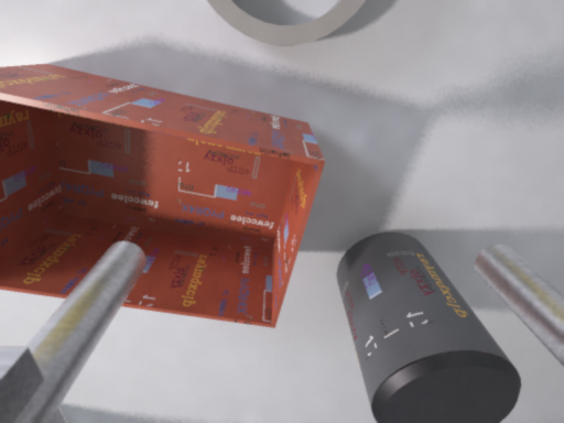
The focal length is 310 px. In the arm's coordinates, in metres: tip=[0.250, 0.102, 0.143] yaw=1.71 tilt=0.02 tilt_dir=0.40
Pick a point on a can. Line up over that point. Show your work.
Can: at (421, 338)
Going straight down, the gripper lands at: (290, 135)
Offset right in the image ~ 0.061 m
Offset up in the image ~ -0.074 m
Image right, in the arm's axes = (cos(yaw), sin(yaw)) = (cos(1.71), sin(1.71)) = (-0.139, 0.990)
Image up, in the arm's axes = (-sin(yaw), cos(yaw)) = (-0.990, -0.139)
Move = offset right * image right + offset up * image up = 0.061 * (-0.139, 0.990) + (-0.074) * (-0.990, -0.139) = (0.065, 0.071) m
Target = tip + move = (0.250, 0.102) + (0.065, 0.071) = (0.315, 0.173) m
Distance to move = sqrt(0.065**2 + 0.071**2) = 0.096 m
Lined up before moving (within 0.02 m)? 0.096 >= 0.02, so no
